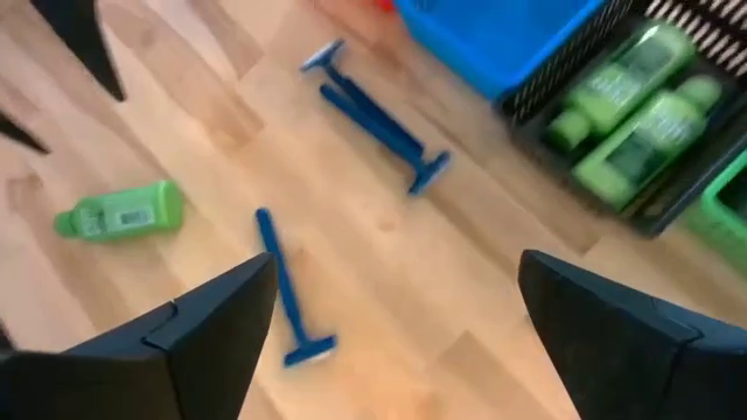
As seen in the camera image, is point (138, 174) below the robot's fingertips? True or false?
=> False.
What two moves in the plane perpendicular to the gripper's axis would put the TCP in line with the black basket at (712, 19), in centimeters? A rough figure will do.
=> To line the gripper up with the black basket at (712, 19) in its own frame, it should move 21 centimeters right and 9 centimeters up.
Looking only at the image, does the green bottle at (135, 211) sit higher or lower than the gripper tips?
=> In the image, the green bottle at (135, 211) appears higher than the gripper tips.
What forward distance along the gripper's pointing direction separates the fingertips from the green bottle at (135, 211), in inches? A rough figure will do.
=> Still 7 inches.
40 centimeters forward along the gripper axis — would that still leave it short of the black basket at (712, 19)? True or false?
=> False.
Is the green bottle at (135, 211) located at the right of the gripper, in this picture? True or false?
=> False.
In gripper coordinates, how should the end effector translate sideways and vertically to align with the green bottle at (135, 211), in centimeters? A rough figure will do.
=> It's 19 centimeters left and 4 centimeters down in the gripper's frame.
